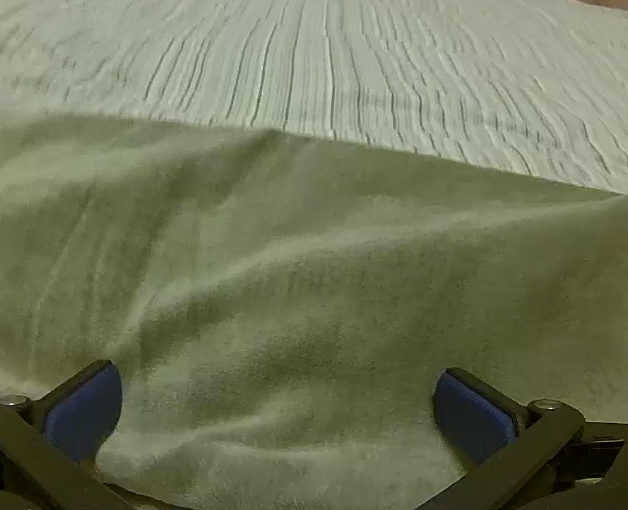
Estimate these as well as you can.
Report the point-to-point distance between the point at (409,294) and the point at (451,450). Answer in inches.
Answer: Approx. 1.9 inches.
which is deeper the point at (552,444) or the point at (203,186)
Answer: The point at (203,186).
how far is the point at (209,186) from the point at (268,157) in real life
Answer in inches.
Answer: Approx. 0.9 inches.
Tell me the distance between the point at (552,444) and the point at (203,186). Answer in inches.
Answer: Approx. 5.4 inches.
